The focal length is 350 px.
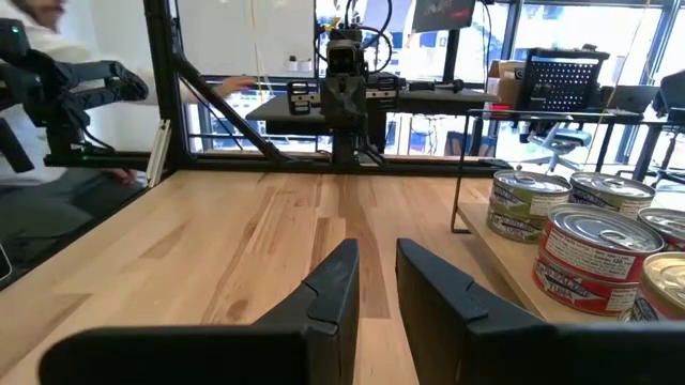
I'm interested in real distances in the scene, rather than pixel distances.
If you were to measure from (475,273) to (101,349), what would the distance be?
17.14 inches

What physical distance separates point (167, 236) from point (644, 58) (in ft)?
14.391

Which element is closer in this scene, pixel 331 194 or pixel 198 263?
pixel 198 263

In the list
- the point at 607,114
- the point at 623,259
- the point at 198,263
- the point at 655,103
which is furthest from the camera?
the point at 655,103

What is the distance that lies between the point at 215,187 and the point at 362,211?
289 mm

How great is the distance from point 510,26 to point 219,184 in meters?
3.571

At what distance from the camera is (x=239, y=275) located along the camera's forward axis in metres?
0.400

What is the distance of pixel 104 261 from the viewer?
0.414 meters

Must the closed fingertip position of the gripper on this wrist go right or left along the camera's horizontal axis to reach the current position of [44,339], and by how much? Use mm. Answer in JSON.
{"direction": "left", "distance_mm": 276}

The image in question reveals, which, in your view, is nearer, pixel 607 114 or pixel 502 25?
pixel 607 114

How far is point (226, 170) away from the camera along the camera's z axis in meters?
0.760

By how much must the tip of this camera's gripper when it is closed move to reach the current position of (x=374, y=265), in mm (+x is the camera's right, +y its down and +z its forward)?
(20, 71, 321)

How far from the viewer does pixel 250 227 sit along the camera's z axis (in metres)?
0.513

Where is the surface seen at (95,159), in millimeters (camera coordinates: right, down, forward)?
(-529, -70, 718)

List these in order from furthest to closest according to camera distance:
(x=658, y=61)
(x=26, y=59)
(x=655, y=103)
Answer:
1. (x=658, y=61)
2. (x=655, y=103)
3. (x=26, y=59)

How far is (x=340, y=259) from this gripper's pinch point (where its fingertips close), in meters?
0.024

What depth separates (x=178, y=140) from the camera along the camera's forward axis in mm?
727

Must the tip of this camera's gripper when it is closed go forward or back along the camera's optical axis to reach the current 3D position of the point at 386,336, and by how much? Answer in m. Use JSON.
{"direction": "forward", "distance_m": 0.213}

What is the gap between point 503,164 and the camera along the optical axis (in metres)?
0.805

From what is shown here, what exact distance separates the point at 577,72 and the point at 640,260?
240.9 centimetres

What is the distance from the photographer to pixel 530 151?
11.752ft

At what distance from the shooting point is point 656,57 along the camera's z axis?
3266 mm

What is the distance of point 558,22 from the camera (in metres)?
3.298

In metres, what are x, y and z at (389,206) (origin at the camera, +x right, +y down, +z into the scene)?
(0.068, 0.024, 0.606)

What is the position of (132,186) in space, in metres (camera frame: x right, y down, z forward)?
(-0.403, -0.012, 0.640)

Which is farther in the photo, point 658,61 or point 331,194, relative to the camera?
point 658,61

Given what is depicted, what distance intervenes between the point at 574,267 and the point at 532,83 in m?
2.193
